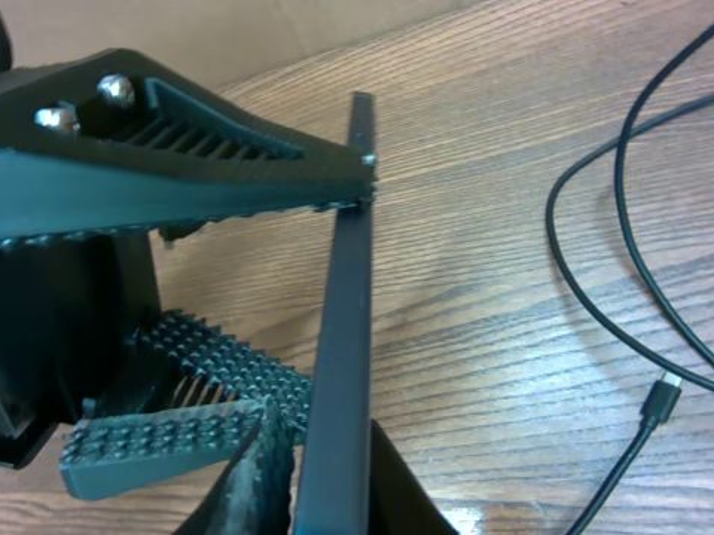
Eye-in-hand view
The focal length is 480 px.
the spot at 704,333 distance from viewpoint:
27.0 cm.
distance camera to the spot at 118,110:
10.4 cm.
the spot at 21,51 range from camera:
43.2 cm.
depth order the spot at 14,245 vs the spot at 595,471 - farther:
The spot at 595,471.
the spot at 397,135 camera range:
39.0 cm.
the spot at 27,57 depth value:
43.8 cm.
